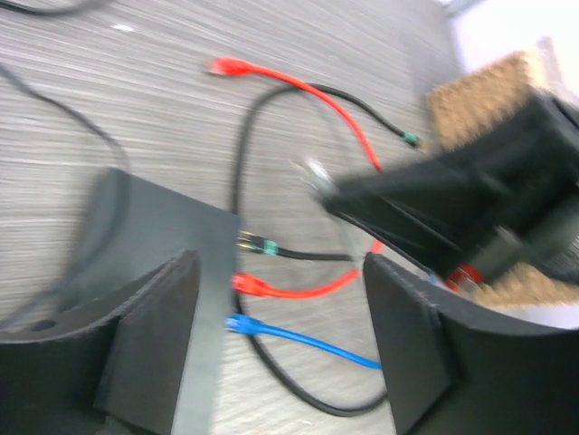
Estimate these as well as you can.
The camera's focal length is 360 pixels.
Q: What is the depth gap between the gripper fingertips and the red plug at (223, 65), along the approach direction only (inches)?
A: 8.5 inches along the approach axis.
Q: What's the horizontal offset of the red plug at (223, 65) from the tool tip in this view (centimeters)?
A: Something like 5.2 centimeters to the left.
